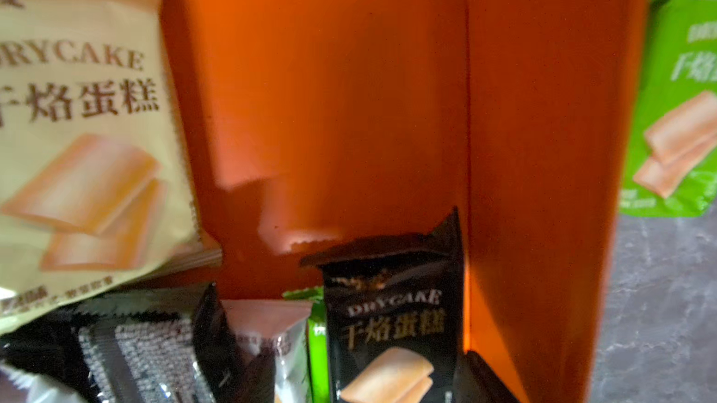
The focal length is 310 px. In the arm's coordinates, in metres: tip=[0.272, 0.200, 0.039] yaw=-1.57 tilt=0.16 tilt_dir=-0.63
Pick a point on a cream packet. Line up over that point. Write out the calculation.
Cream packet: pixel (54, 116)
Where the gripper would land: (363, 369)
Gap right in the image: about -0.068 m
Gap up in the image: about 0.071 m
Image right, in the arm's axes = (cos(yaw), sin(yaw)) = (cos(-1.57), sin(-1.57)) = (0.001, -1.000)
Image up, in the arm's axes = (-sin(yaw), cos(yaw)) = (1.000, 0.001)
Move = gap right * image right + gap up * image up = -0.068 * (0.001, -1.000) + 0.071 * (1.000, 0.001) = (0.071, 0.068) m
New position = tip + move = (0.272, 0.200) + (0.071, 0.068) = (0.343, 0.268) m
Length of the move = sqrt(0.071^2 + 0.068^2) = 0.098 m
Already lined up (within 0.02 m)? 0.098 >= 0.02, so no
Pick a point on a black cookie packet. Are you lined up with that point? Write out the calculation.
Black cookie packet: pixel (390, 332)
Where the gripper would land: (363, 369)
Gap right in the image: about 0.008 m
Gap up in the image: about 0.011 m
Image right, in the arm's axes = (cos(yaw), sin(yaw)) = (cos(-1.57), sin(-1.57)) = (0.001, -1.000)
Image up, in the arm's axes = (-sin(yaw), cos(yaw)) = (1.000, 0.001)
Move = gap right * image right + gap up * image up = 0.008 * (0.001, -1.000) + 0.011 * (1.000, 0.001) = (0.011, -0.008) m
New position = tip + move = (0.272, 0.200) + (0.011, -0.008) = (0.283, 0.192) m
Length of the move = sqrt(0.011^2 + (-0.008)^2) = 0.014 m
Lined up (within 0.02 m)? 0.014 < 0.02, so yes
